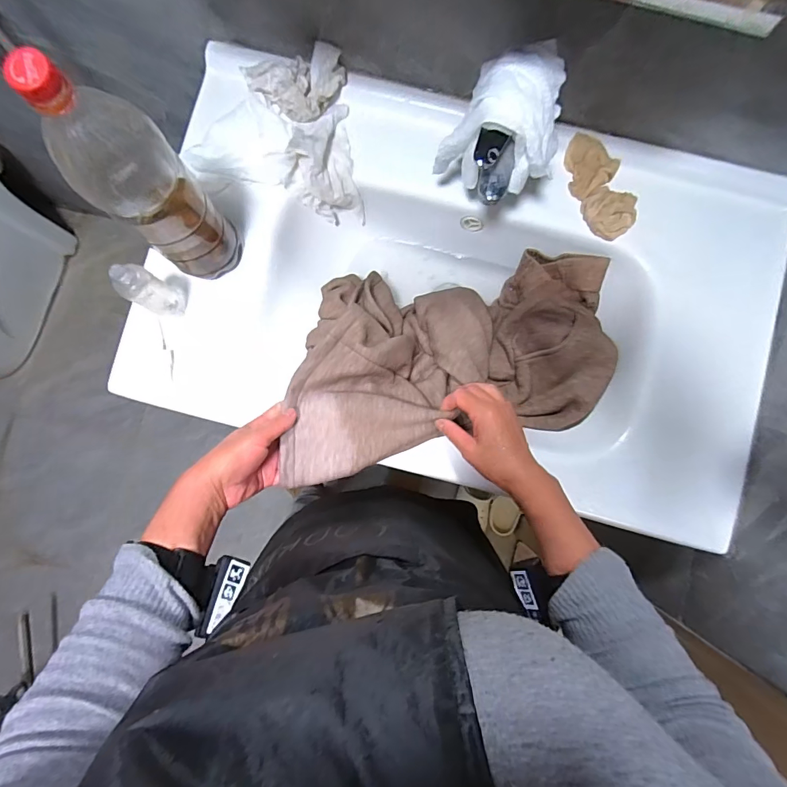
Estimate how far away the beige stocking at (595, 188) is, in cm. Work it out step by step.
Opposite edges: (575, 134), (623, 234)
True size ≈ 14.1 cm
Size in the image = √((623 − 575)² + (234 − 134)²) = 111 px
Focal length ≈ 430 px
Distance from the camera = focal length × true size ÷ size in the image = 430 × 14.1 ÷ 111 = 54.6 cm
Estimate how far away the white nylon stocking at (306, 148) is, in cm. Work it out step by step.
Opposite edges: (277, 60), (336, 225)
True size ≈ 23.0 cm
Size in the image = √((336 − 277)² + (225 − 60)²) = 175 px
Distance from the camera = focal length × true size ÷ size in the image = 430 × 23.0 ÷ 175 = 56.5 cm
